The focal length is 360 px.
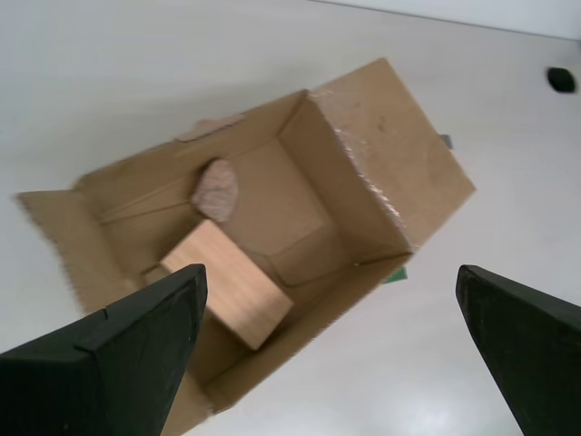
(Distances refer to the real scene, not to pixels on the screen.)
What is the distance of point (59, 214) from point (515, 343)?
22.9cm

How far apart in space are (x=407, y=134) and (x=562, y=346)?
0.301 meters

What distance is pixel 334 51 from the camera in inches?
20.52

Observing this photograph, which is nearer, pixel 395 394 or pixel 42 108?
pixel 42 108

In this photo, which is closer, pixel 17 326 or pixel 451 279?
pixel 17 326

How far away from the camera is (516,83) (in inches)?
26.02

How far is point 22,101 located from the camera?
35.6cm

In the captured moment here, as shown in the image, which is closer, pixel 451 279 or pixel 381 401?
pixel 381 401

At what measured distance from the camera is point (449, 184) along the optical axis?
0.344 meters

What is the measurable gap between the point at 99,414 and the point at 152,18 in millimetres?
480

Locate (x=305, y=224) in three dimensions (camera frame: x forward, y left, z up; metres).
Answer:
(0.433, -0.009, -0.004)

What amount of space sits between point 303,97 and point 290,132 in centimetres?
6.4

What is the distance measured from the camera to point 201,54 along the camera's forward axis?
1.450 feet

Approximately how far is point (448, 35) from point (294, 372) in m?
0.595

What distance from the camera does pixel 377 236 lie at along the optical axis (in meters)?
0.392

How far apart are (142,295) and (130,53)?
1.366 ft

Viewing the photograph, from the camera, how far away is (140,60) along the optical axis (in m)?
0.412

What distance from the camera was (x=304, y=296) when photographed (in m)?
0.411

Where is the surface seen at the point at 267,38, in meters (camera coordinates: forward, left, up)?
(0.483, 0.041, 0.244)

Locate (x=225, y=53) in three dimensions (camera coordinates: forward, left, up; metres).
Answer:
(0.455, 0.091, 0.211)

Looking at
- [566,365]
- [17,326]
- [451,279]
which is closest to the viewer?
[566,365]

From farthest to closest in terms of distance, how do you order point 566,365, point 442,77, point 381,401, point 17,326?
point 442,77
point 381,401
point 17,326
point 566,365

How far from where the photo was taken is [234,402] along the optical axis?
0.261 m
